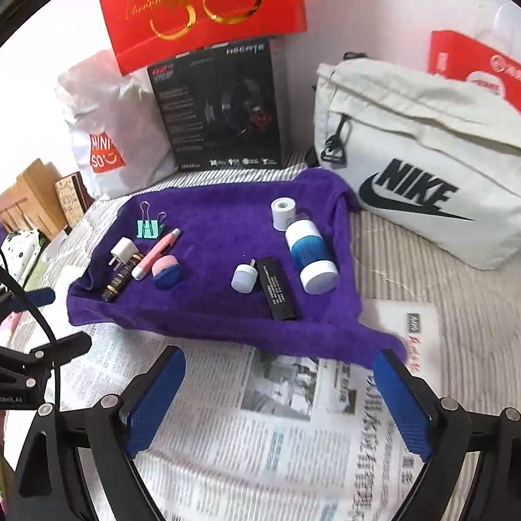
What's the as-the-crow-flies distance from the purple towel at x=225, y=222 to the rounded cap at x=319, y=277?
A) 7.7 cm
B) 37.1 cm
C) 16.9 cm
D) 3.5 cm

C

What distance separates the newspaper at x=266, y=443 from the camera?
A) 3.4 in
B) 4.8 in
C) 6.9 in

C

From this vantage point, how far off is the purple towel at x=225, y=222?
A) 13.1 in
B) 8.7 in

A

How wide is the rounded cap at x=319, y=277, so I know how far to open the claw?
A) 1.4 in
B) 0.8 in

A

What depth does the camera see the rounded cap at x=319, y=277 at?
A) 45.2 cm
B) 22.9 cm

B

